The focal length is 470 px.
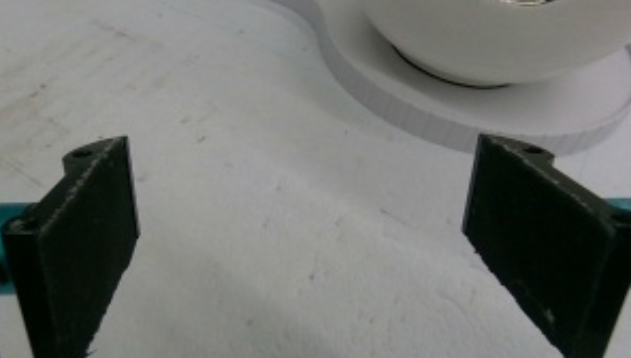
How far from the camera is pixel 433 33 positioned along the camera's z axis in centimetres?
19.3

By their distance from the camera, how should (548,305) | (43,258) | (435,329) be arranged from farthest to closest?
(435,329) > (548,305) > (43,258)

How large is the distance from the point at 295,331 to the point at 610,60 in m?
0.227

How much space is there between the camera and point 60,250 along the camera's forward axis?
0.236 ft

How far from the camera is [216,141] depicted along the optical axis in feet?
0.662

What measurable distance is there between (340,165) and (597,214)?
0.424 feet

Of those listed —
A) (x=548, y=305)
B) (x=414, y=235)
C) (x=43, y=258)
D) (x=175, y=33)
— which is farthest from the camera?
(x=175, y=33)

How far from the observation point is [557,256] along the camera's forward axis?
0.085 metres

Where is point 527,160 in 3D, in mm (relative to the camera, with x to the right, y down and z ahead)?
(40, -3, 94)

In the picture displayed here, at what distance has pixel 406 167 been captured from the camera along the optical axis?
8.11 inches

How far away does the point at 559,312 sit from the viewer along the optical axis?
3.35 inches

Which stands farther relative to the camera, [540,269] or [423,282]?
[423,282]

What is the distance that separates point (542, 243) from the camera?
0.089 metres

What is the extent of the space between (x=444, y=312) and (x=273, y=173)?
0.084 metres

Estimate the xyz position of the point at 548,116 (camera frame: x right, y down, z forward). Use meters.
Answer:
(0.106, -0.029, 0.226)

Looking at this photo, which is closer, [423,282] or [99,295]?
[99,295]

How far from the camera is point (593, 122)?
0.227 metres

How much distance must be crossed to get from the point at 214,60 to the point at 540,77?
152 millimetres

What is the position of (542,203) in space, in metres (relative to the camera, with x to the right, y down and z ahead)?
(0.041, 0.005, 0.089)

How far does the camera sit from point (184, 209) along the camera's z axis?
0.176m

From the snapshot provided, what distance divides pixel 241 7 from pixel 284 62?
0.060 metres

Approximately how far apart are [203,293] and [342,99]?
0.121 meters
